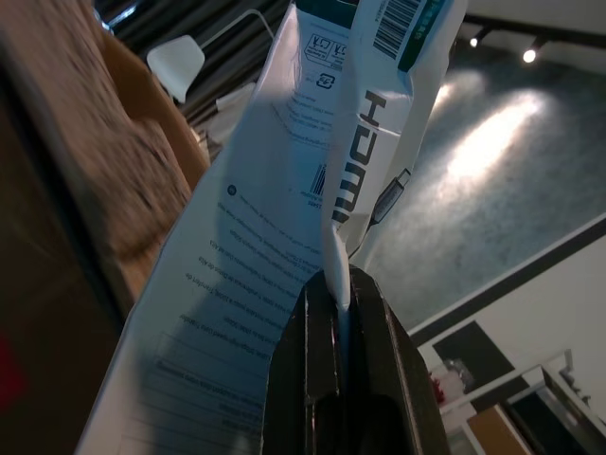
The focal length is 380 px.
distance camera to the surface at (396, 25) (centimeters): 11.6
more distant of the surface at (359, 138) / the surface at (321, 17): surface at (321, 17)
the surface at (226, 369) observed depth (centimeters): 10.0
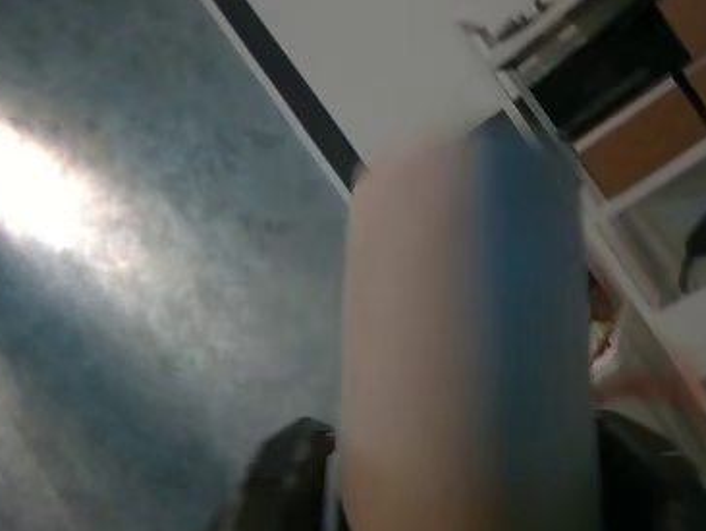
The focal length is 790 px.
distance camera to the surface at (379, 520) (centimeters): 7.9
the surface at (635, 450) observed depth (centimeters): 8.1
